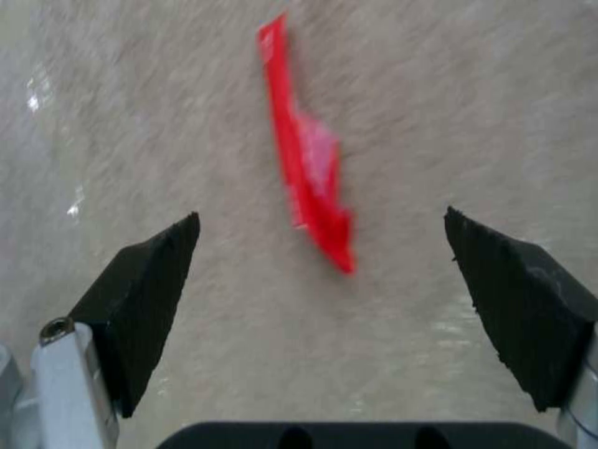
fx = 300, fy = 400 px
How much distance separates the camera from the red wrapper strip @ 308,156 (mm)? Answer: 268 millimeters.
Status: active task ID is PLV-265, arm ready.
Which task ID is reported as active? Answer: PLV-265
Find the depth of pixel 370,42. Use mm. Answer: 312 millimeters.
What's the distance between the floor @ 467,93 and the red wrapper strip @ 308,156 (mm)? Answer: 160 millimeters.
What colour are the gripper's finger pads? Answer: The gripper's finger pads are black.
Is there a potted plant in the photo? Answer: No, there is no potted plant in the photo.
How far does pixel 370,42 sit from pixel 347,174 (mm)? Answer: 107 millimeters.
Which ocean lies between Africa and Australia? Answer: The Indian Ocean lies between Africa and Australia.
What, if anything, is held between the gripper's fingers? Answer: The gripper isn't holding anything; its fingers are open.
